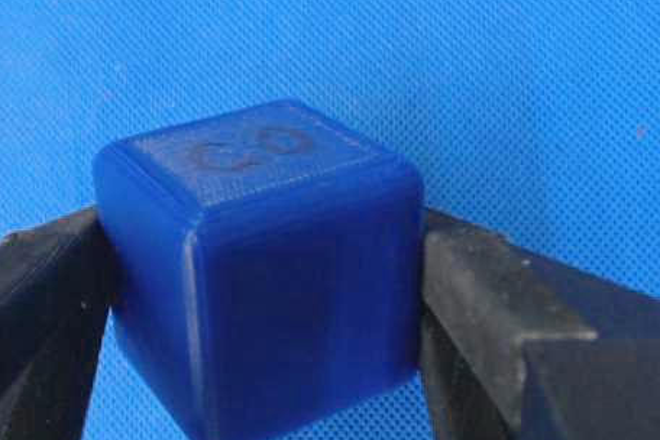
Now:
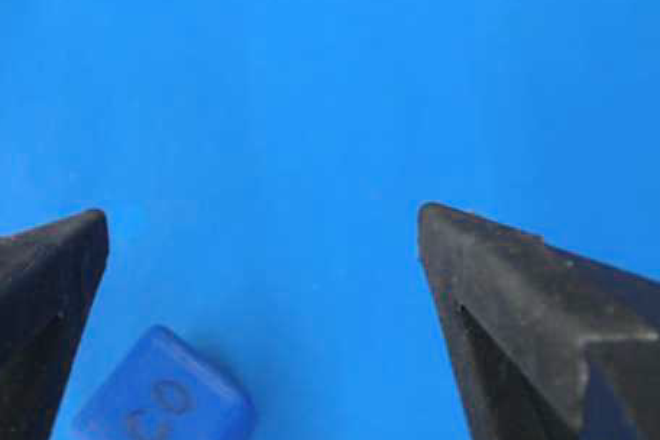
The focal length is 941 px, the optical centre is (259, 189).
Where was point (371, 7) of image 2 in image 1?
out of view
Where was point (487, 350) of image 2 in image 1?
on the gripper
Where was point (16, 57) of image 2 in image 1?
out of view
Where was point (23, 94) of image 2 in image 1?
out of view
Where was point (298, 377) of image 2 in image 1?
hidden
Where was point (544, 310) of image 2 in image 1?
on the gripper
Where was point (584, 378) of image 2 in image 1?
on the gripper
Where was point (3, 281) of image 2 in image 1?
on the gripper
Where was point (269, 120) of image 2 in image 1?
out of view
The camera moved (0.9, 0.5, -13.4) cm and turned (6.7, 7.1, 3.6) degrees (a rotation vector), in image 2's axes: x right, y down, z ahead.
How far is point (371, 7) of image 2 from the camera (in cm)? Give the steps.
In image 1: out of view, so can't triangulate
Depth by eye: about 34.9 cm
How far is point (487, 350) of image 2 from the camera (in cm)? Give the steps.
In image 1: it moves with the camera, so can't triangulate
Depth by eye: about 13.0 cm
